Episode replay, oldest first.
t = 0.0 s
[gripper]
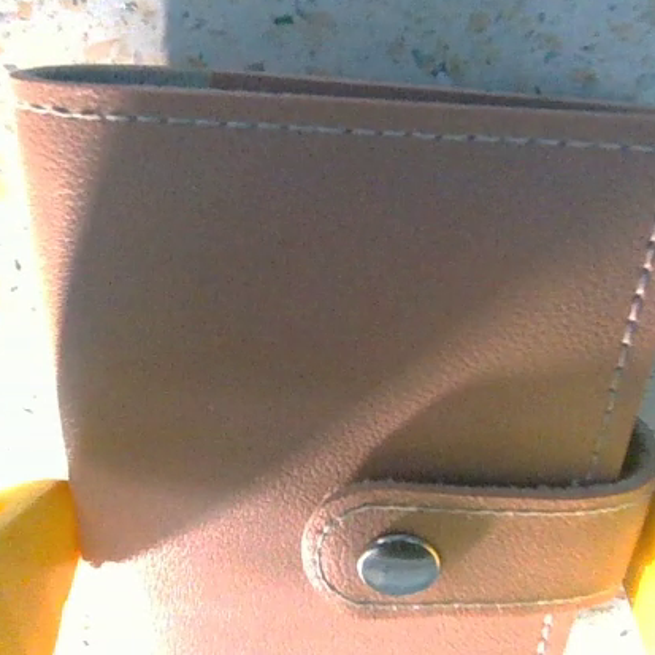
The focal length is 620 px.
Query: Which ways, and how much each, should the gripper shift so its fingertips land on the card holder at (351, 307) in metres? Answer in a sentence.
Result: Measured from the fingertips in the gripper frame, the card holder at (351, 307) lies 0.000 m right, 0.040 m up and 0.009 m back.
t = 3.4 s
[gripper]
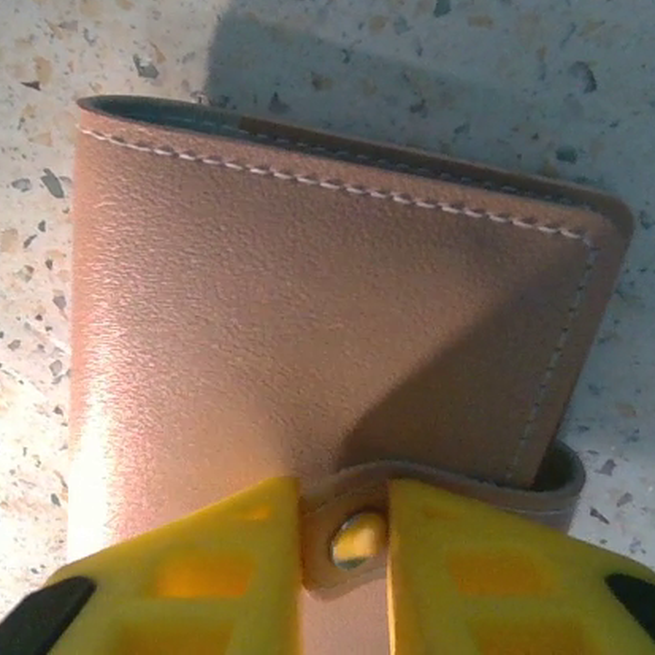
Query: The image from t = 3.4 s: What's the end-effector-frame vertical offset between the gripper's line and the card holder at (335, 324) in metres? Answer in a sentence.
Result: From the hand camera's perspective, the card holder at (335, 324) is offset from the gripper centerline by 0.031 m up.
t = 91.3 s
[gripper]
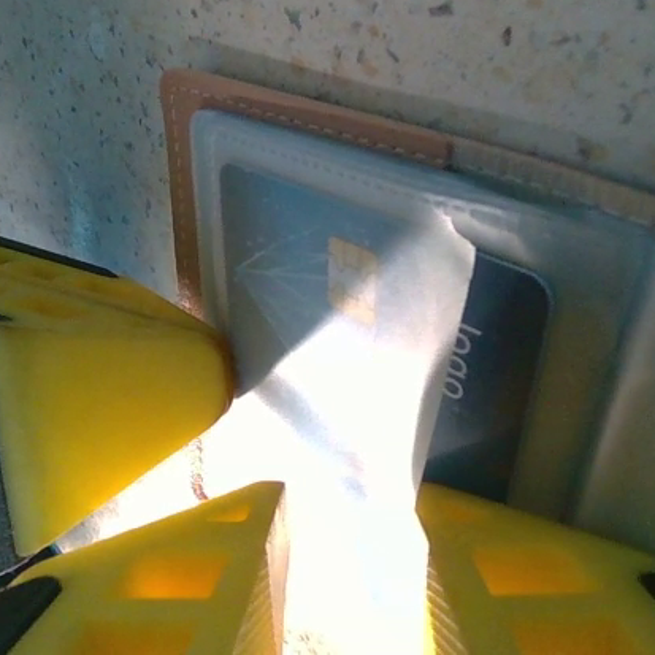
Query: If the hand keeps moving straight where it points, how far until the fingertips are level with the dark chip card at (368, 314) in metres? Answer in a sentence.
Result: Looking down the gripper's axis, the fingertips are behind the dark chip card at (368, 314) by 0.005 m.
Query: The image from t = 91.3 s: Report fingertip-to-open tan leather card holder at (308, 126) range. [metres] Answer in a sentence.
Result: The distance separating the open tan leather card holder at (308, 126) from the fingertips is 0.057 m.
